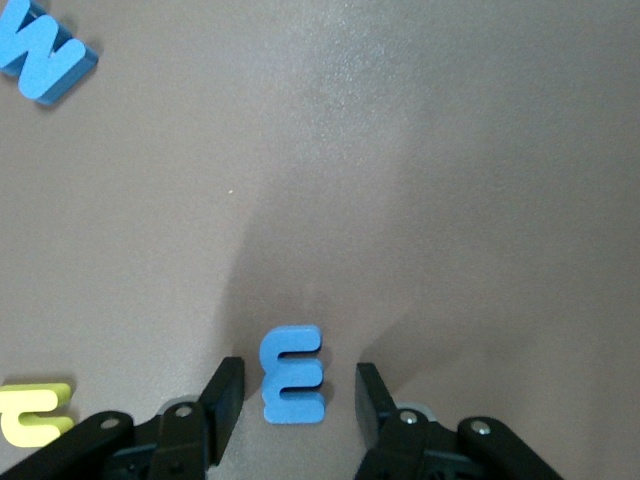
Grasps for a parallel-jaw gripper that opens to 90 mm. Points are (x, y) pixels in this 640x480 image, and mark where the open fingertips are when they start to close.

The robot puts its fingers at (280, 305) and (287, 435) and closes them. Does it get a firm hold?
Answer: Yes

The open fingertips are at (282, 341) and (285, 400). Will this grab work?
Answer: No

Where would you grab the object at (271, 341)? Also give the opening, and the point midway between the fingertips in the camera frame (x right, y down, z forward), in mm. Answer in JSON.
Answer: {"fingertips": [[237, 370], [352, 370]], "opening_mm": 46, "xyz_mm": [-11, 50, 153]}

